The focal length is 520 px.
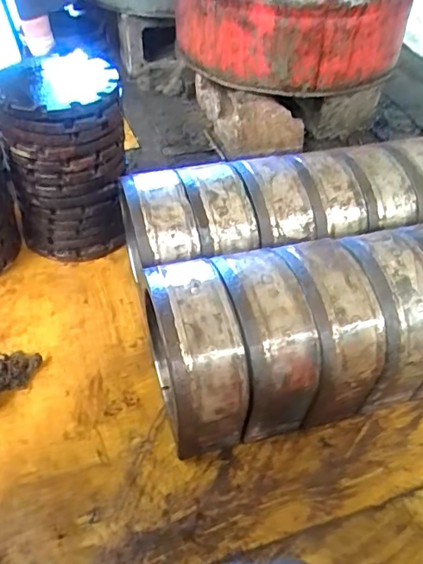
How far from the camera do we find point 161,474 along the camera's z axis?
719 mm

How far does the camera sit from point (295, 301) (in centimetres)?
64.7

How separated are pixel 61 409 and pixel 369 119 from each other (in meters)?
1.054

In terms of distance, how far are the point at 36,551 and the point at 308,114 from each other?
3.690ft

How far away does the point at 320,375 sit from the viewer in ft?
2.144

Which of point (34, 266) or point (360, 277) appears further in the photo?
point (34, 266)

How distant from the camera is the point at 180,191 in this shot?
818 millimetres

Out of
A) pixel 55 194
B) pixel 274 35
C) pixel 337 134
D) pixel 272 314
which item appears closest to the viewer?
pixel 272 314

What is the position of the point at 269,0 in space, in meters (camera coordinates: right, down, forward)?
(0.111, -0.533, 1.003)

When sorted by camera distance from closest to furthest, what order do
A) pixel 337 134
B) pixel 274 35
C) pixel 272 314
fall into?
1. pixel 272 314
2. pixel 274 35
3. pixel 337 134

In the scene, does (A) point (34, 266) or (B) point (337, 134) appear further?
(B) point (337, 134)

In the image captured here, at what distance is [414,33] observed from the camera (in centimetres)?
184.4

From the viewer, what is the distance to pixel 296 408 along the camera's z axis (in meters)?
0.701

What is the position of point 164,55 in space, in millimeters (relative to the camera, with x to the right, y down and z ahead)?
(-135, -651, 1528)

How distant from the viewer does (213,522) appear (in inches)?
26.49

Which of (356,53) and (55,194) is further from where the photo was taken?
(356,53)

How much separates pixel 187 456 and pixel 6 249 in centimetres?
51.7

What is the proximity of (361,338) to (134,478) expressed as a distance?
0.367 meters

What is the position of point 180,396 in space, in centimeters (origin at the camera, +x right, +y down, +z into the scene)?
(-3.6, 13.6, 61.3)

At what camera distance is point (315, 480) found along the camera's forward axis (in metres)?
0.715

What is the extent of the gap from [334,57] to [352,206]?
16.31 inches

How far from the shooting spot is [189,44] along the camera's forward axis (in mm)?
1217

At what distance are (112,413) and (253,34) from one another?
30.36 inches
